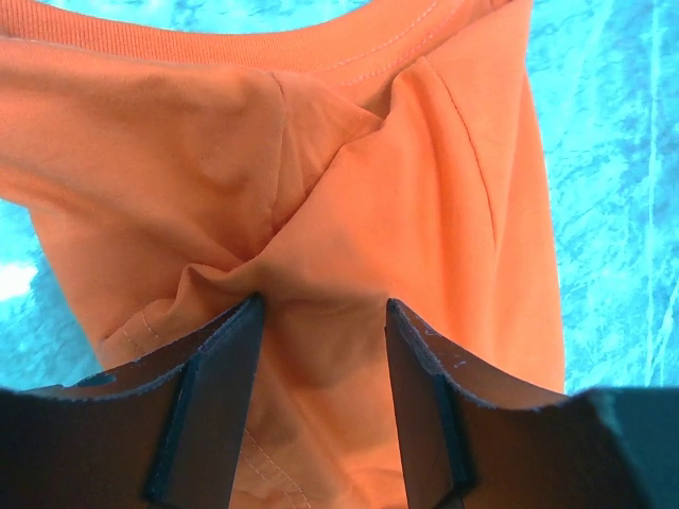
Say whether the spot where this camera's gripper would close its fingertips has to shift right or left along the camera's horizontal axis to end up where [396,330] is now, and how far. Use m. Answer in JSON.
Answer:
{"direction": "right", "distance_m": 0.023}

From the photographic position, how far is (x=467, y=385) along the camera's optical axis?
0.075 metres

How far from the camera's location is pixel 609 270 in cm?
27.0

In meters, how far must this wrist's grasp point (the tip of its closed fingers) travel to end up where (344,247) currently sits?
0.023

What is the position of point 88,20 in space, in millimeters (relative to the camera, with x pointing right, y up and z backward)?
(-73, 69, -120)

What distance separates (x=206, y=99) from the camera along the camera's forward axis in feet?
0.415

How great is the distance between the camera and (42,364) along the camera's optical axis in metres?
0.124

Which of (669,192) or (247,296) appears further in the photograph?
(669,192)

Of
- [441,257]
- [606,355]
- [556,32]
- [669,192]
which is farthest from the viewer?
[669,192]

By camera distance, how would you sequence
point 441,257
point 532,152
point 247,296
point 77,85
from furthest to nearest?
point 532,152 → point 441,257 → point 247,296 → point 77,85

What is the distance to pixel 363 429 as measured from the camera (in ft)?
0.532

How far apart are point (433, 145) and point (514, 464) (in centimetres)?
14.4

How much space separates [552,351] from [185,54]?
21.8 centimetres

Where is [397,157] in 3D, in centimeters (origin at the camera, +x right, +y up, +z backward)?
(2.3, 3.9, -16.4)

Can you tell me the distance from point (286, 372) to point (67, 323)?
7.3cm

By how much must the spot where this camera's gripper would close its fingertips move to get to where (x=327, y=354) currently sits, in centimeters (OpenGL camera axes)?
(0.2, -1.8, -0.3)

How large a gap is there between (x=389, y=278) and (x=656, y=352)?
0.268m

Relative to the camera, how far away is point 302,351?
0.151 metres

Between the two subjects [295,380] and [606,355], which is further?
[606,355]

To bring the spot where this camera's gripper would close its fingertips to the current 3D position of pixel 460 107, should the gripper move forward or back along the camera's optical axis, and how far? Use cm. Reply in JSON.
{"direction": "forward", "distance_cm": 2.5}

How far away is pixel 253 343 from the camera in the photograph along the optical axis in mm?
136

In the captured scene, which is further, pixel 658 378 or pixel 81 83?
pixel 658 378

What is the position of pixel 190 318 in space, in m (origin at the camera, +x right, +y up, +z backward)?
(-0.046, -0.019, -0.128)

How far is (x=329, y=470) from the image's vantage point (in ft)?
0.521

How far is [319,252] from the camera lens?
0.144 meters

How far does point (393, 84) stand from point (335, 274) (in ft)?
0.271

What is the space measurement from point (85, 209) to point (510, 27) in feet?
0.626
